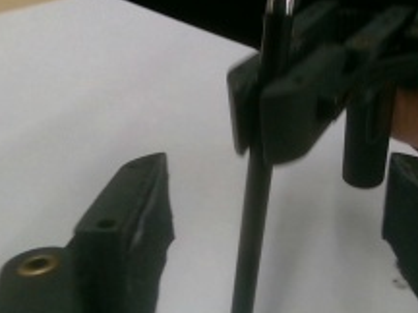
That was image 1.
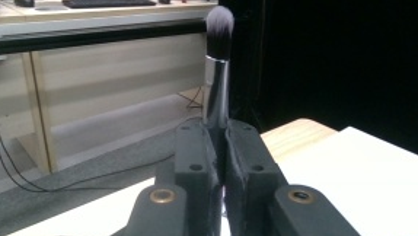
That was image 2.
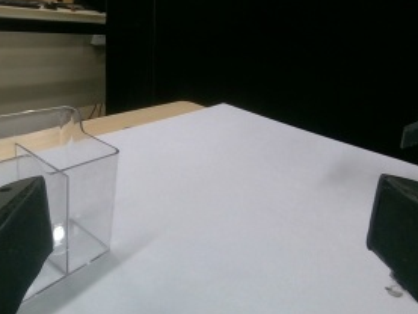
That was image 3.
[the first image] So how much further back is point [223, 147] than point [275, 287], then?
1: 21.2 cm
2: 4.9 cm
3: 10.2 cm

3: 10.2 cm

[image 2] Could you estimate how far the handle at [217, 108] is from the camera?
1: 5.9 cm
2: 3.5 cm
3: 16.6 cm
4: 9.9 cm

4: 9.9 cm

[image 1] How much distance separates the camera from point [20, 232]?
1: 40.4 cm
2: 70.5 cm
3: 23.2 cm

3: 23.2 cm

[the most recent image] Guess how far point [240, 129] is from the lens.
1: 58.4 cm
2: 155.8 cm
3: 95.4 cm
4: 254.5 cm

1: 58.4 cm

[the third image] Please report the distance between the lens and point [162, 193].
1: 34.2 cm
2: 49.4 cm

1: 34.2 cm

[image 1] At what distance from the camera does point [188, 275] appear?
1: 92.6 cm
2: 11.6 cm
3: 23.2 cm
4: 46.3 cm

3: 23.2 cm

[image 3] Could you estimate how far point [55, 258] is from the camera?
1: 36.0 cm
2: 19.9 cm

2: 19.9 cm

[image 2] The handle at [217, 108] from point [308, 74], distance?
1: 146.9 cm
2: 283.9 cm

1: 146.9 cm

